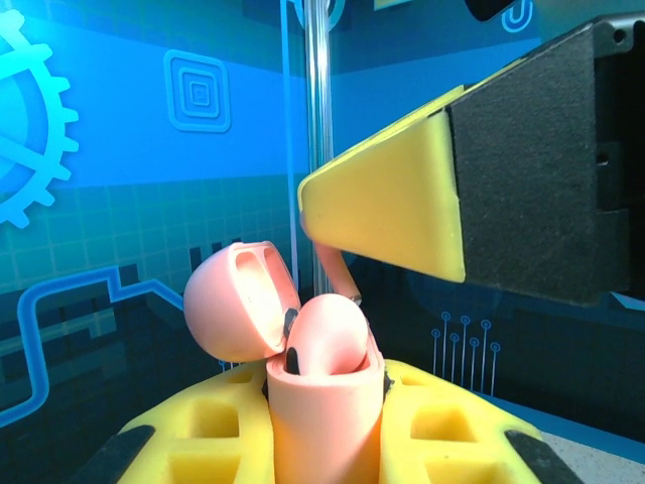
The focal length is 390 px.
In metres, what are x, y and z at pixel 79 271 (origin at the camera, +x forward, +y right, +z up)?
(0.495, -0.309, -0.039)

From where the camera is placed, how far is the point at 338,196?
0.091m

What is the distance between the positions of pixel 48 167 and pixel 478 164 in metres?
0.526

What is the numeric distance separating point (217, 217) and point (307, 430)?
0.626 metres

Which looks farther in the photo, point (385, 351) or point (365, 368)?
point (385, 351)

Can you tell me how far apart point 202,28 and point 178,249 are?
1.130 feet

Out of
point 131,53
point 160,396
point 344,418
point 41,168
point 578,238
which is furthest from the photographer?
point 160,396

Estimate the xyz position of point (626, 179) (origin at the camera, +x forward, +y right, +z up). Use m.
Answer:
(0.089, 0.070, 0.014)

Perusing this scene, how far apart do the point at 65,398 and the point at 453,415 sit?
1.879ft

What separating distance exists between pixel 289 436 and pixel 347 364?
0.049 ft

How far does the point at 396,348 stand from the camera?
0.823 meters

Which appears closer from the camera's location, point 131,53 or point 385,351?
point 131,53

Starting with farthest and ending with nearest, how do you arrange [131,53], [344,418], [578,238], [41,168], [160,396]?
[160,396], [131,53], [41,168], [578,238], [344,418]

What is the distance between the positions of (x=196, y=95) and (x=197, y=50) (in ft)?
0.221

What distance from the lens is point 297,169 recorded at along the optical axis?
2.640ft

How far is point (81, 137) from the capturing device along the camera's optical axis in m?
0.484

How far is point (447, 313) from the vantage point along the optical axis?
0.738m

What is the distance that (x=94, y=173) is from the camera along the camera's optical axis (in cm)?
50.0

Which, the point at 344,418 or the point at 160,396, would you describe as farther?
the point at 160,396

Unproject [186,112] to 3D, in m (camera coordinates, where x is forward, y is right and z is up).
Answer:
(0.598, -0.208, 0.197)

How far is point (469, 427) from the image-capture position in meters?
0.064

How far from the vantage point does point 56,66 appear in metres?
0.458

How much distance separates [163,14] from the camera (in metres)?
0.555
